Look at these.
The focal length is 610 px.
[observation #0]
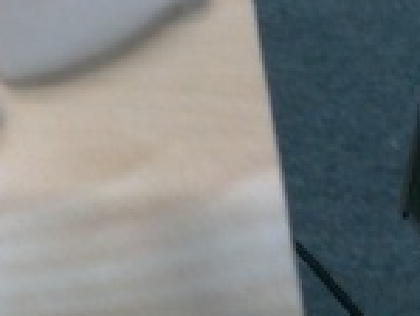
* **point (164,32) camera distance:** 23.1 centimeters
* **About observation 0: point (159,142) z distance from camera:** 20.5 centimeters
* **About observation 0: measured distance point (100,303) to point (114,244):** 1.8 centimeters
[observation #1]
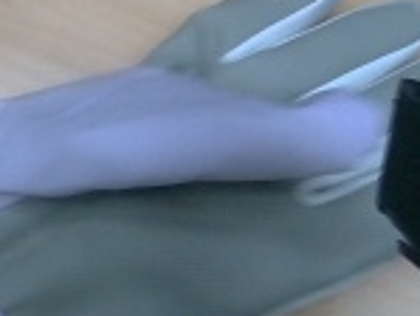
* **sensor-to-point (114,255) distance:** 18.4 centimeters
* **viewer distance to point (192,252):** 19.0 centimeters
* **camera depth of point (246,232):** 19.6 centimeters
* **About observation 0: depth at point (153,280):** 17.9 centimeters
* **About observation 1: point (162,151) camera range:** 17.8 centimeters
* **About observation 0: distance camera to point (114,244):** 18.4 centimeters
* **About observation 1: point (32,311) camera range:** 17.1 centimeters
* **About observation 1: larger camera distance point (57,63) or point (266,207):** point (57,63)
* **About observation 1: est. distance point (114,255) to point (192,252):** 2.4 centimeters
